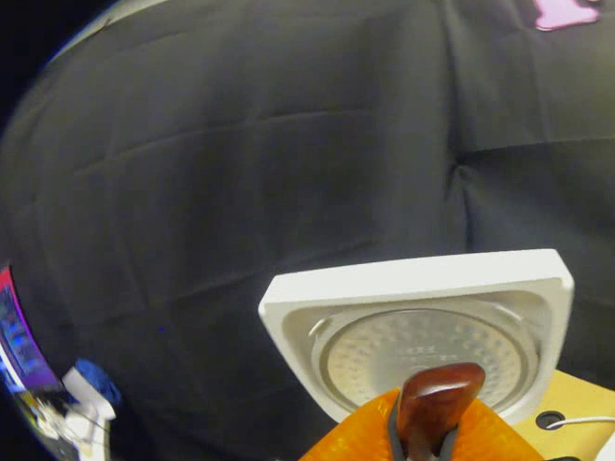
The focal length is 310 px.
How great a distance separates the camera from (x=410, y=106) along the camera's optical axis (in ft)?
2.408

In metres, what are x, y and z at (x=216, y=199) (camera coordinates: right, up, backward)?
(-0.226, 0.088, -0.713)

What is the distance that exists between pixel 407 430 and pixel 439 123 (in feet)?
2.487

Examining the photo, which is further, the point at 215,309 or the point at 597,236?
the point at 215,309

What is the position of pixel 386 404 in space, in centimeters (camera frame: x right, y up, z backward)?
(2.8, -8.3, -10.5)

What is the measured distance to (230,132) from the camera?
709 mm

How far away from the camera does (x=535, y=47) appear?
1.362 feet

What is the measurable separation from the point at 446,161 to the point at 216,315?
71.2 cm

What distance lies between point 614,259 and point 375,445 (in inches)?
24.56

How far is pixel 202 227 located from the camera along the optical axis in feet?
2.328

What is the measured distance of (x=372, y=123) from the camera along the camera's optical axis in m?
0.753

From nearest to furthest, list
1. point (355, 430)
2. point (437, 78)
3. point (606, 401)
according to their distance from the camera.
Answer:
1. point (355, 430)
2. point (606, 401)
3. point (437, 78)

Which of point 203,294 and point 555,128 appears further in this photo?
point 203,294

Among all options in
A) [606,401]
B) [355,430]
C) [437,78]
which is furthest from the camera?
[437,78]

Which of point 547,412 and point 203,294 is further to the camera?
point 203,294

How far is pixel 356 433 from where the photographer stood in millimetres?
86

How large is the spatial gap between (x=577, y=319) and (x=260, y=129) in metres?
0.901

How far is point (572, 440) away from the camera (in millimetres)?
251

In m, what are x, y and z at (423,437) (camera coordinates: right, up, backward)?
(0.033, -0.081, -0.076)

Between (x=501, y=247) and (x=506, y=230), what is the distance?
50 mm

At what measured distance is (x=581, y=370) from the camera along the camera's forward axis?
1.322 ft

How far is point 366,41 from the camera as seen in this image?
0.713m

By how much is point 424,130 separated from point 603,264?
575mm
